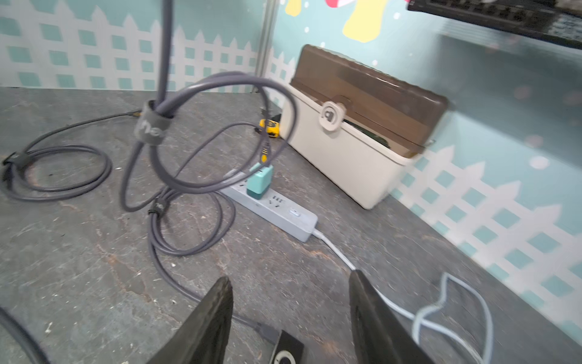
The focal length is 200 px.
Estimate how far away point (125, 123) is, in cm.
43.2
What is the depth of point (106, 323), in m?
0.196
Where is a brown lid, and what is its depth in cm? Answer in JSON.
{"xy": [395, 108], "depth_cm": 34.6}
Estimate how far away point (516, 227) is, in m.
0.399
